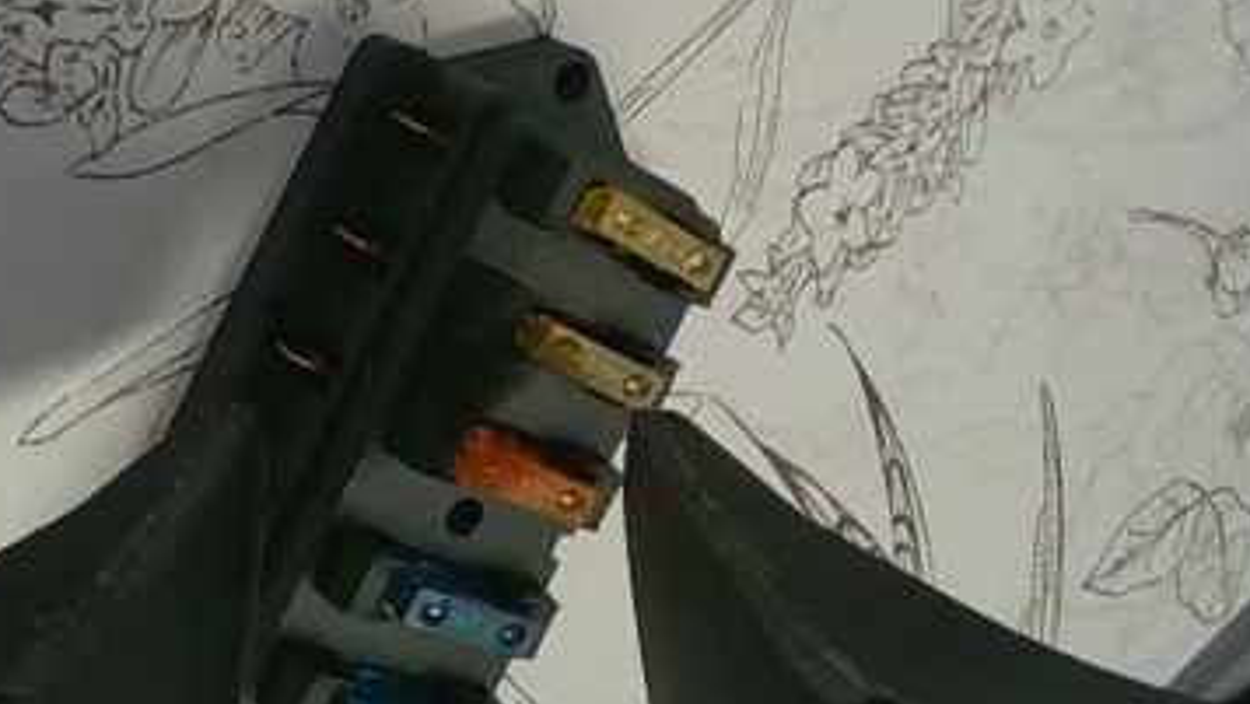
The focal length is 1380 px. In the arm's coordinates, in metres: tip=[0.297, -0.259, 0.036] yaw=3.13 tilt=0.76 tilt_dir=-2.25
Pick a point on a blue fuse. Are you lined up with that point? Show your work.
Blue fuse: at (481, 611)
Going straight down, the gripper lands at: (395, 429)
Offset right in the picture ≈ 0.008 m
Offset up in the picture ≈ -0.023 m
Picture right, in the arm's axes = (cos(yaw), sin(yaw)) = (cos(3.13), sin(3.13)) = (-1.000, 0.012)
Picture up, in the arm's axes = (-sin(yaw), cos(yaw)) = (-0.012, -1.000)
Move = offset right × picture right + offset up × picture up = 0.008 × (-1.000, 0.012) + (-0.023) × (-0.012, -1.000) = (-0.008, 0.023) m
Target = tip + move = (0.297, -0.259) + (-0.008, 0.023) = (0.289, -0.236) m
Length of the move = √((-0.008)² + 0.023²) = 0.024 m
Lined up (within 0.02 m)? 0.024 ≥ 0.02, so no
